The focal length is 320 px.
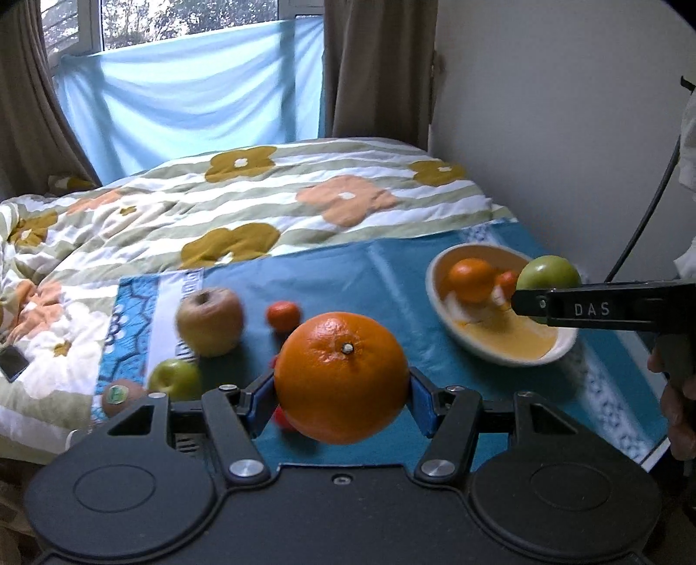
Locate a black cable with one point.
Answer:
(650,209)

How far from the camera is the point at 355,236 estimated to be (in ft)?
2.669

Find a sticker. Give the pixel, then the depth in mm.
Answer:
(121,395), 235 mm

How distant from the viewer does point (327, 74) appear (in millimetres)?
1219

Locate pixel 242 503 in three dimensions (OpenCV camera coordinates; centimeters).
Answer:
(-1.9, 3.9, 5.1)

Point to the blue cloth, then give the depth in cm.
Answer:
(348,269), 41.9 cm

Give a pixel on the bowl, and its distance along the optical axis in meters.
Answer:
(435, 287), 0.362 meters

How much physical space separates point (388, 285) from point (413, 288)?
31 millimetres

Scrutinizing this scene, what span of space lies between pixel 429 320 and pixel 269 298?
7.39 inches

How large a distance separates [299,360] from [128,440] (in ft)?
0.226

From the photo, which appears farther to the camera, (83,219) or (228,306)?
(83,219)

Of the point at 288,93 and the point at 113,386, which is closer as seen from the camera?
the point at 113,386

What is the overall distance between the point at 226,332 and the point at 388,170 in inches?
37.60

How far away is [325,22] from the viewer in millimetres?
1021

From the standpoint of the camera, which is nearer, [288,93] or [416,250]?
[416,250]

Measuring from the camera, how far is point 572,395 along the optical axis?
0.286 m

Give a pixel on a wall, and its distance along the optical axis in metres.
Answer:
(566,130), 0.717 metres

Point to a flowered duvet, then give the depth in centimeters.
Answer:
[261,195], 92.1 centimeters

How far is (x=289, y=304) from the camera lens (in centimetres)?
33.3

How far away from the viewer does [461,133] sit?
3.965ft

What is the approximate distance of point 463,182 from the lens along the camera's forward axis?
0.973m

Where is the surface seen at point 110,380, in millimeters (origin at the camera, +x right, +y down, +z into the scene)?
(-253, 86, 280)

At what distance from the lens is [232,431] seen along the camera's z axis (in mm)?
77
